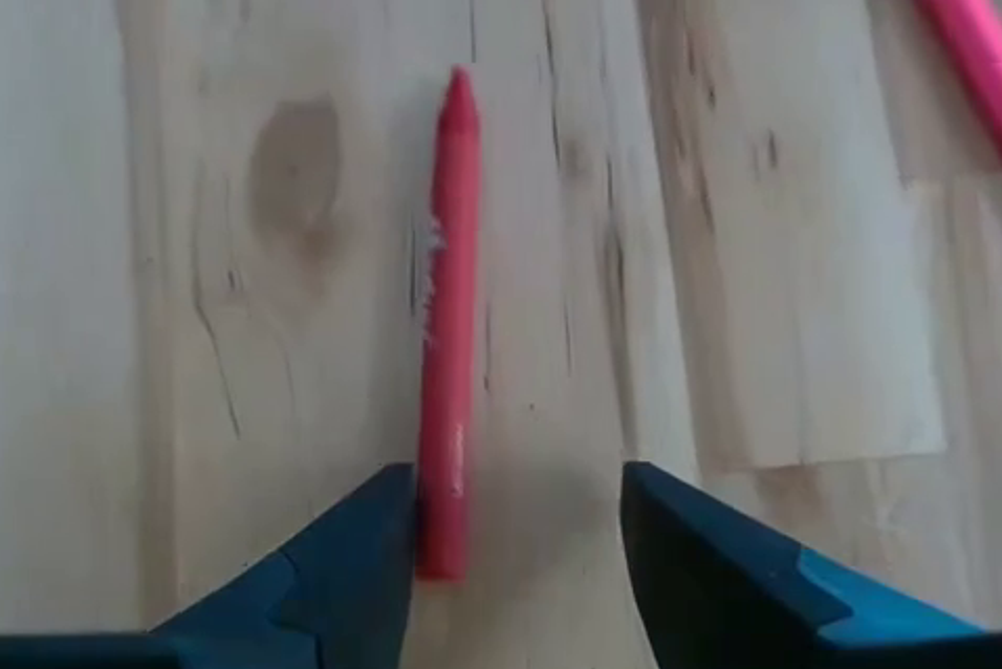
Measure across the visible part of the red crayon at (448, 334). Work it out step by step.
Physical size ≈ 8.9 cm
Opposite edges: (439, 582), (459, 66)
Size in the image = √((459 − 439)² + (582 − 66)²) = 516 px
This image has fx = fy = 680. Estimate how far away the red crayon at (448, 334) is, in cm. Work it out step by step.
Depth = focal length × physical size / size in the image = 680 × 8.9 / 516 = 11.7 cm
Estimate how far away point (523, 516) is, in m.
0.113
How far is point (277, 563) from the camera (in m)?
0.071
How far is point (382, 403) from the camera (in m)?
0.115
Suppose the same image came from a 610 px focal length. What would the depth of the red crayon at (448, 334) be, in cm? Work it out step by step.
Depth = focal length × physical size / size in the image = 610 × 8.9 / 516 = 10.5 cm
